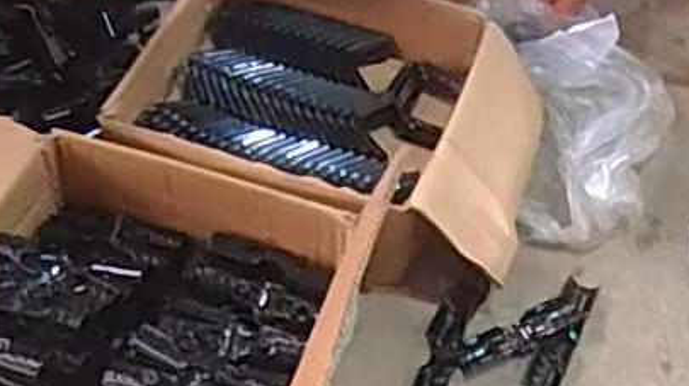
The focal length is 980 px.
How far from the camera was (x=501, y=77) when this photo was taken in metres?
1.003

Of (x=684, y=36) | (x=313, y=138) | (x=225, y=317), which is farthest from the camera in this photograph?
(x=684, y=36)

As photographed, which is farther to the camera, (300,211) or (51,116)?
(51,116)

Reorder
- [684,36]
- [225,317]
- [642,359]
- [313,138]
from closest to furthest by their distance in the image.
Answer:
[225,317]
[642,359]
[313,138]
[684,36]

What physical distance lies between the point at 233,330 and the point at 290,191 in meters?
0.140

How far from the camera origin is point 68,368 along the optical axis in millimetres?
778

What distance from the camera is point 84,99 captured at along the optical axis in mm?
1022

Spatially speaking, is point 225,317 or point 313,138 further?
point 313,138

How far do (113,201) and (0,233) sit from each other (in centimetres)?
12.1

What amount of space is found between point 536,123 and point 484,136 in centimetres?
12.8

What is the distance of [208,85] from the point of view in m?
1.086

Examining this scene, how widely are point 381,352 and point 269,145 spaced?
24.7cm

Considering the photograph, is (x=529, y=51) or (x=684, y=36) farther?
(x=684, y=36)

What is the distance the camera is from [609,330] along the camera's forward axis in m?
0.963

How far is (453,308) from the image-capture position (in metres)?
0.968

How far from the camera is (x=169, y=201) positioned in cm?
93.4

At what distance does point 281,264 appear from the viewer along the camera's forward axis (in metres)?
0.916

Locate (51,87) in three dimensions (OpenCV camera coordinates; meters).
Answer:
(-0.317, -0.114, 1.046)

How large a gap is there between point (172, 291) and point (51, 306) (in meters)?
0.117

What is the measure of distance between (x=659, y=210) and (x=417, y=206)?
0.313 metres

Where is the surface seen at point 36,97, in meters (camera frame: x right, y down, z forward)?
(-0.325, -0.100, 1.020)

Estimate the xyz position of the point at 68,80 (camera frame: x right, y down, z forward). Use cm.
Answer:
(-30.1, -12.3, 105.7)

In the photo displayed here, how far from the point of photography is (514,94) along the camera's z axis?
101.2 cm
